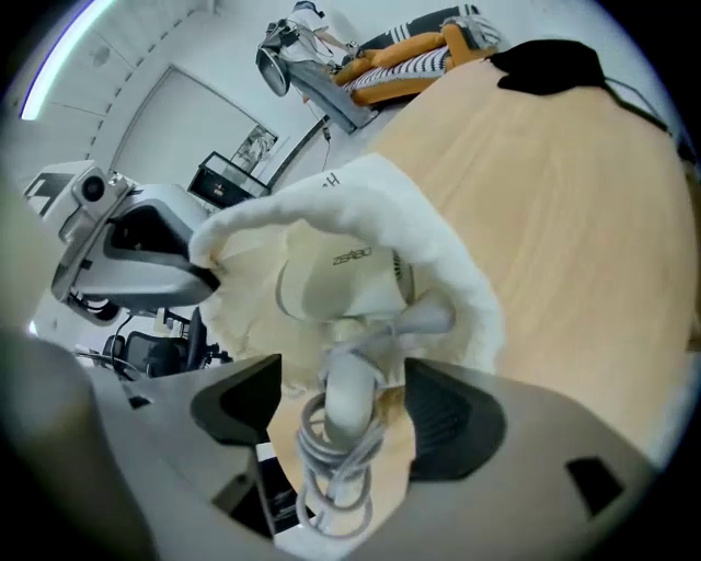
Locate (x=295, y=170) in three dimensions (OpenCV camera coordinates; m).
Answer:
(-0.670, -1.501, 1.984)

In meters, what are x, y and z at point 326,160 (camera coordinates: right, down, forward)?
(-0.172, -1.203, 1.455)

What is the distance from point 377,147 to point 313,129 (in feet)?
9.267

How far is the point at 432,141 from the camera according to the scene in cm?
17.0

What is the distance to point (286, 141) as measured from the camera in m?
2.023

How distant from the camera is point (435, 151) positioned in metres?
0.163

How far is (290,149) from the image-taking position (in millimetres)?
2120

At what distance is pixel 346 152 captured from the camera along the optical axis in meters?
1.240

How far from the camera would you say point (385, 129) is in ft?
0.801

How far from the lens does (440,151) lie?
158 mm

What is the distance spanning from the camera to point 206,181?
1638 millimetres

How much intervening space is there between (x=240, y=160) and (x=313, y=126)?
1243mm
